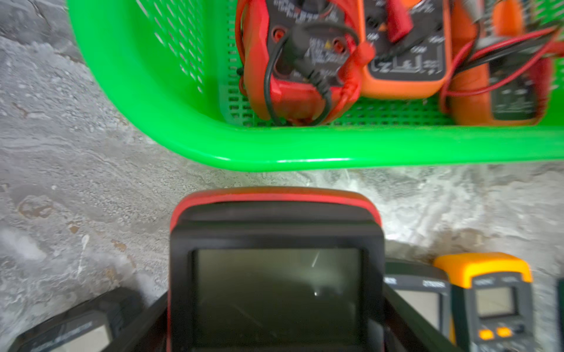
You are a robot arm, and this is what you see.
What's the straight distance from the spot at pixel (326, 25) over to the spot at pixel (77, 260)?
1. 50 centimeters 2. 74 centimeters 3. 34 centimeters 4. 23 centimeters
4.

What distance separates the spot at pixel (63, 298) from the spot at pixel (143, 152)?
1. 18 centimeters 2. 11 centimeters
2.

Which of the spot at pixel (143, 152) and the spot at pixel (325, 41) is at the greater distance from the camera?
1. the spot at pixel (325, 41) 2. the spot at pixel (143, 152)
2.

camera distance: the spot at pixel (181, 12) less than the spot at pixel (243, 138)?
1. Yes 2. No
2.

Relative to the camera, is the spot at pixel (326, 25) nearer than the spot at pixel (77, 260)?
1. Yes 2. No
1.

